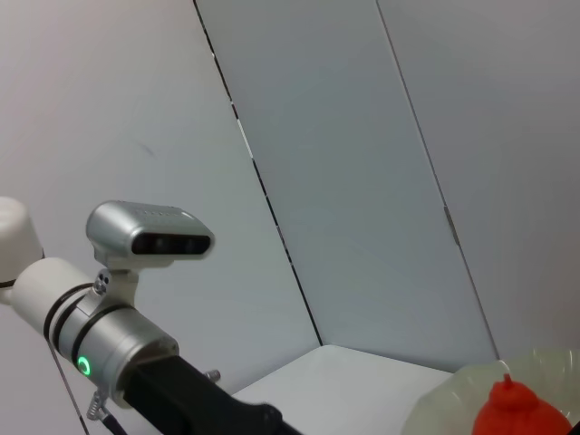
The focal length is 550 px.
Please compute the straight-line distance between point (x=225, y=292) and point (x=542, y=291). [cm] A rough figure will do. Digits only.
53
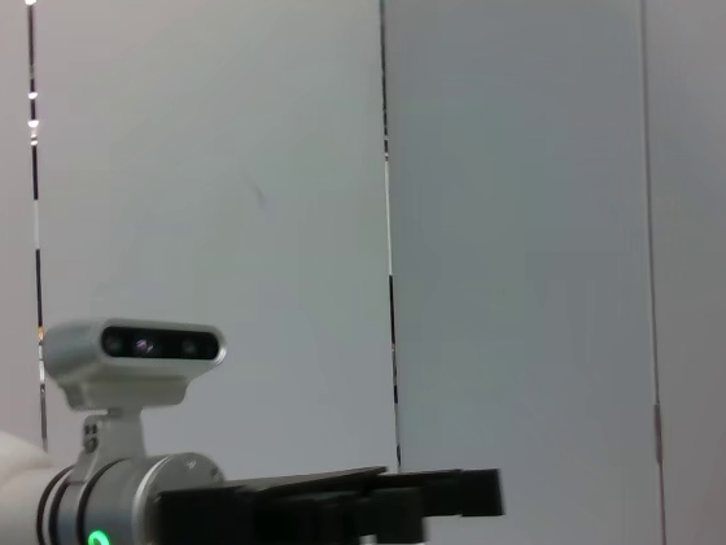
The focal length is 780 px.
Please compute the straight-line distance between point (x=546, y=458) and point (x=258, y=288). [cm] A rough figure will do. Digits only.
38
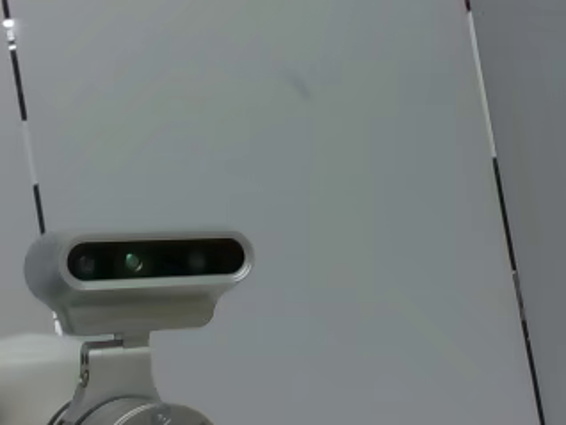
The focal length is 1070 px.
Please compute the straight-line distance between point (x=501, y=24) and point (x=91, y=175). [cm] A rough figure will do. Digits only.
38
